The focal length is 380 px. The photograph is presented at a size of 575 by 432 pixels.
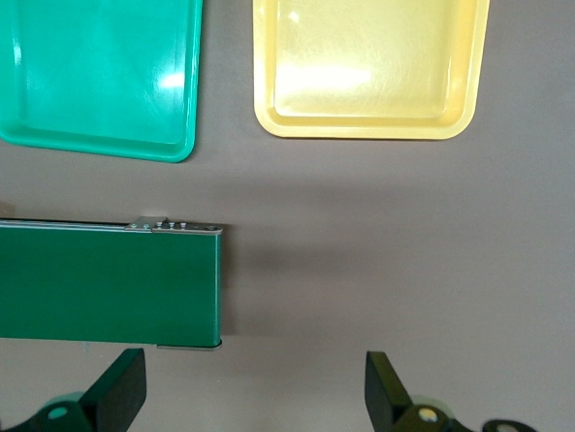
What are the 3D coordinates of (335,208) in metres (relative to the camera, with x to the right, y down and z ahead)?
(0.065, -0.010, 0.506)

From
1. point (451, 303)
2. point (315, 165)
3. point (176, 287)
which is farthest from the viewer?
point (451, 303)

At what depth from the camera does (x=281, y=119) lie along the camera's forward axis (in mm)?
469

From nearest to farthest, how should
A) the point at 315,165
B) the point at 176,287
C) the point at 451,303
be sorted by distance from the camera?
the point at 176,287
the point at 315,165
the point at 451,303

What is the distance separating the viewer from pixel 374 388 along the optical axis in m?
0.131

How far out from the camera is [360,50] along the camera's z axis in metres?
0.460

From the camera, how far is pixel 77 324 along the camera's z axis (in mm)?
465

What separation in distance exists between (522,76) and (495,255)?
23.5 cm

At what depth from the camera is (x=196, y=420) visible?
582 millimetres

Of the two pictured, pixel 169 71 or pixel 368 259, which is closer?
pixel 169 71

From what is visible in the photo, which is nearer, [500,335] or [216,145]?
[216,145]

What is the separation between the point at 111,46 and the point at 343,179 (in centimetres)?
33.4

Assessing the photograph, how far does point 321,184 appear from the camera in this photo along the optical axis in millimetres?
498

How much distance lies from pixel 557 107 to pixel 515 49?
0.092 metres

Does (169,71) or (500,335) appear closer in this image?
(169,71)

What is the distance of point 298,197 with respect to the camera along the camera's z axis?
1.647 feet

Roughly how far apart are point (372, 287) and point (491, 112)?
0.906 feet

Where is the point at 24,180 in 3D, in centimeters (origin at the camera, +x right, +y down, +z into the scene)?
(-35.3, -4.8, 49.6)

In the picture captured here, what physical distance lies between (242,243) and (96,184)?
8.29 inches

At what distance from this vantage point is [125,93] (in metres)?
0.472

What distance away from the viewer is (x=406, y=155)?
1.608 feet

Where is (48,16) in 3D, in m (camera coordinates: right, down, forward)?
(-0.289, -0.241, 0.452)

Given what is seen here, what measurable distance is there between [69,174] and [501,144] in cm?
56.9
